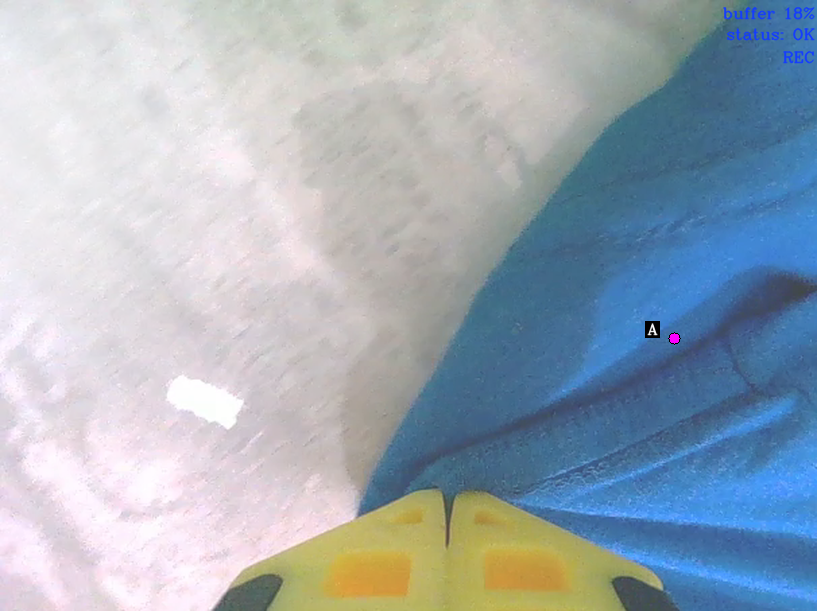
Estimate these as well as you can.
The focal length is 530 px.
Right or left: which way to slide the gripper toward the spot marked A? right
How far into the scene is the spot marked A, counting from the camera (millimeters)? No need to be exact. 89 mm
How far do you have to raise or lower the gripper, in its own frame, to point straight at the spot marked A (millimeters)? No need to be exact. 31 mm up
